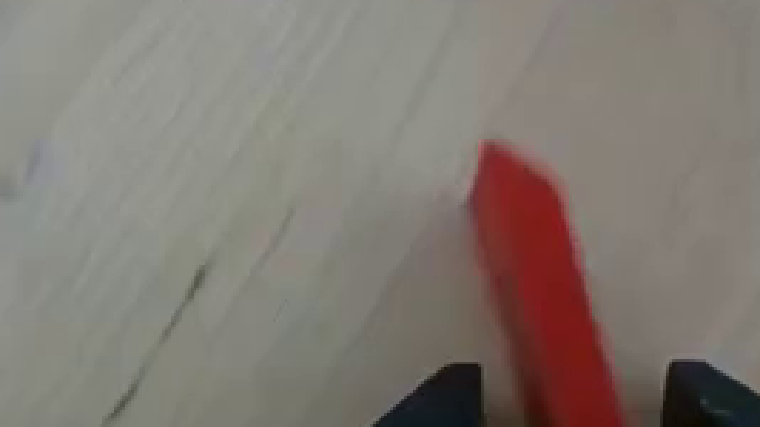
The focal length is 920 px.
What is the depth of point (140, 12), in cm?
11.5
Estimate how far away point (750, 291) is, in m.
0.114
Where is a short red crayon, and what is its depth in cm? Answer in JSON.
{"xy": [562, 371], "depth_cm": 9.7}
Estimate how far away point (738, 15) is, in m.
0.124
